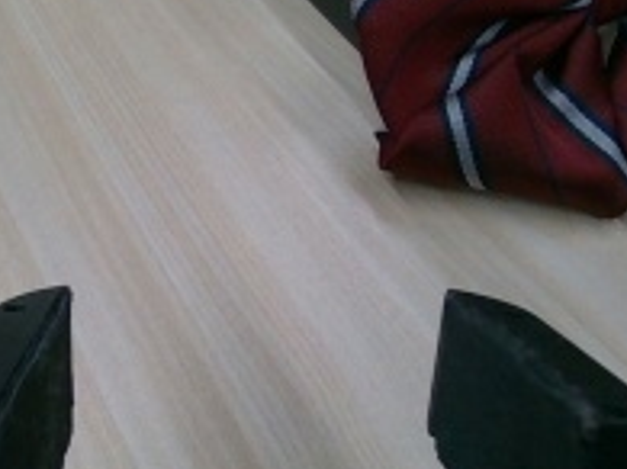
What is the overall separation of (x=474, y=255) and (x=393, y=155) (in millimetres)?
35

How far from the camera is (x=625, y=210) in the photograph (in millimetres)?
203

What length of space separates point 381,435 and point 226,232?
72mm

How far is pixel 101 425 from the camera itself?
0.175 meters

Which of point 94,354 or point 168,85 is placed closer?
point 94,354

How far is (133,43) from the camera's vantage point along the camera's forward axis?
242 mm

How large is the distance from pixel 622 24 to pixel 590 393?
6.32 inches

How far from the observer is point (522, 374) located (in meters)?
0.084

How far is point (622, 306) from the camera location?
0.197m

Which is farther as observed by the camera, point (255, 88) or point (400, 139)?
point (255, 88)

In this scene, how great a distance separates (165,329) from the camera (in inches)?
7.47

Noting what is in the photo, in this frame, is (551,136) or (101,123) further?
(101,123)

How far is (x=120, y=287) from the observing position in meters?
0.195

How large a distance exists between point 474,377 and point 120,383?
11.4 centimetres

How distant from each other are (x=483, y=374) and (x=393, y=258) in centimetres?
11.0

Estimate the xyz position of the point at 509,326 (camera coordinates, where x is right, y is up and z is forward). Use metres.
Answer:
(0.024, -0.012, 0.093)

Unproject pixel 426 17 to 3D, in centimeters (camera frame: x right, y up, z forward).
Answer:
(2.8, 5.6, 19.2)

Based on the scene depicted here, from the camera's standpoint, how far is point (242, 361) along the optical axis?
186 millimetres

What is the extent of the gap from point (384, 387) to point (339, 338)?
0.68 inches

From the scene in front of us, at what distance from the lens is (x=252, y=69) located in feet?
0.773

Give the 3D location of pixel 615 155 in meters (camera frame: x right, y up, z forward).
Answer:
(0.078, 0.020, 0.203)
